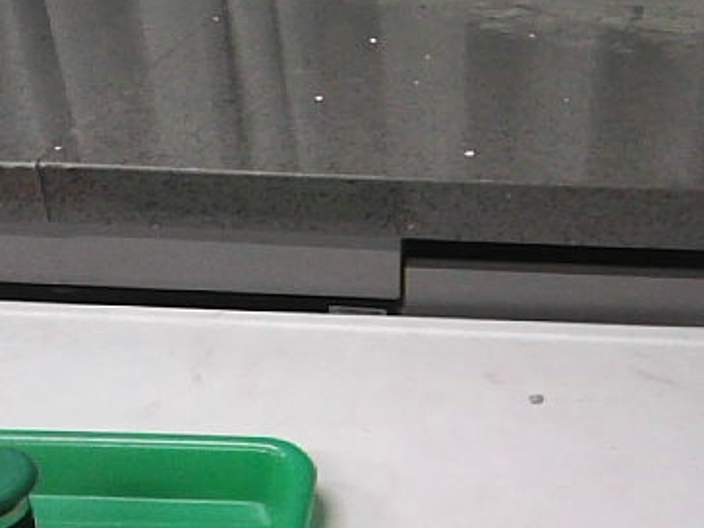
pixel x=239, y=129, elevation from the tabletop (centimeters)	10
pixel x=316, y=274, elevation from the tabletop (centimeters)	2
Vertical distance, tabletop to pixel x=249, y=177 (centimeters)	9
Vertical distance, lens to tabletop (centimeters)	30
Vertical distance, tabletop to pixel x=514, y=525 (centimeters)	0
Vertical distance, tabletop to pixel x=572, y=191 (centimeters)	9
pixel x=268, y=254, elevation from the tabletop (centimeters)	3
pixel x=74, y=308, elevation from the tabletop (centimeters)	0
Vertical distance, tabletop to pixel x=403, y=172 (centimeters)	9
